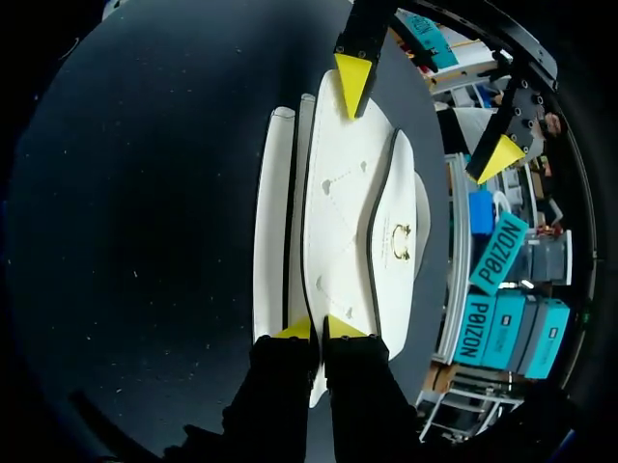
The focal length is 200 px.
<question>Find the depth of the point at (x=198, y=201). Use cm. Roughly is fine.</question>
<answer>It's about 10 cm away.</answer>
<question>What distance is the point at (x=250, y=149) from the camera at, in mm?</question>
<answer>Estimated at 124 mm.</answer>
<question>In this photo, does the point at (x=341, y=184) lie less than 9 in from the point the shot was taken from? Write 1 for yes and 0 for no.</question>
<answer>1</answer>
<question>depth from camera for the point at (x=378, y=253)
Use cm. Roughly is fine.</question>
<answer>I'd say 13 cm.</answer>
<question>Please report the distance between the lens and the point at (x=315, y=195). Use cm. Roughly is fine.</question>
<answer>Somewhere near 10 cm.</answer>
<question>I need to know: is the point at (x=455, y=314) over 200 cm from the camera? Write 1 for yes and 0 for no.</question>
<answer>0</answer>
